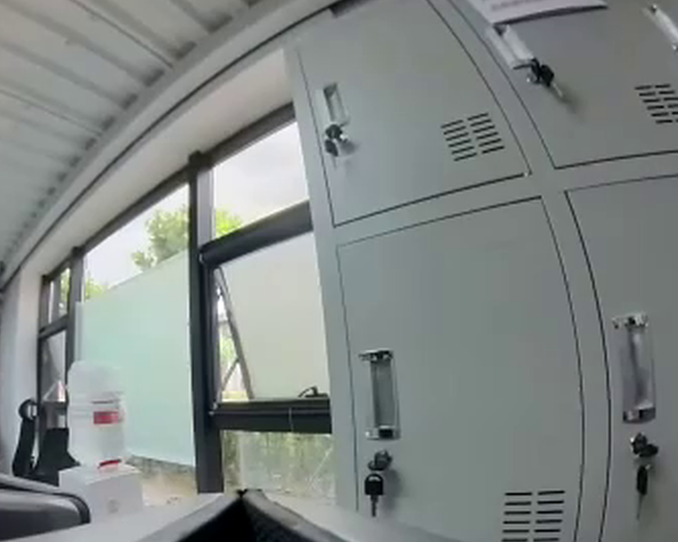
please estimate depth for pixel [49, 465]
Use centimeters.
102.8 cm.
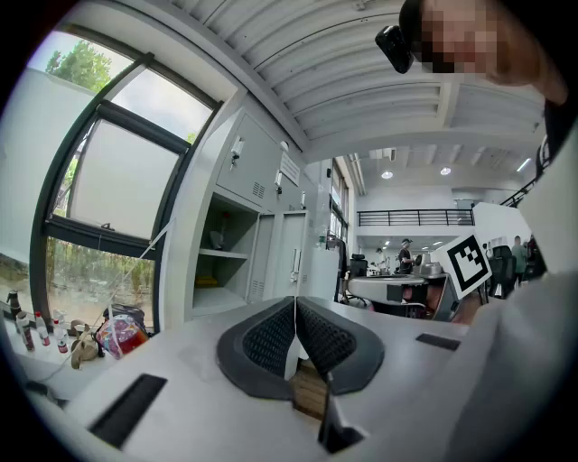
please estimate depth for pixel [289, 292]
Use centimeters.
47.9 cm.
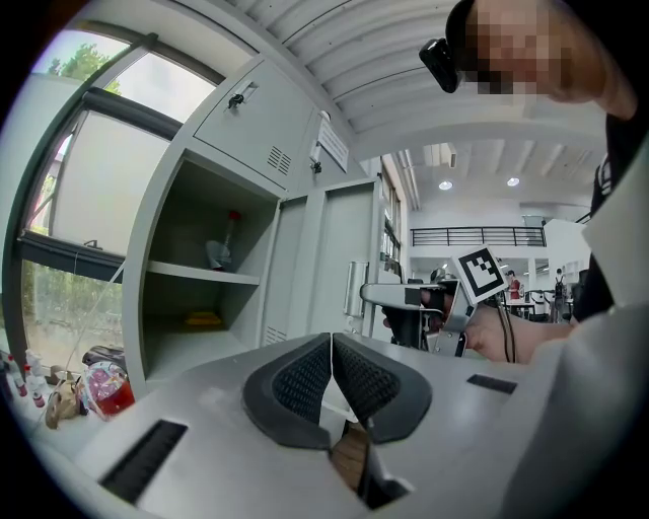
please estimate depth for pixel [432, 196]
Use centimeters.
542.1 cm.
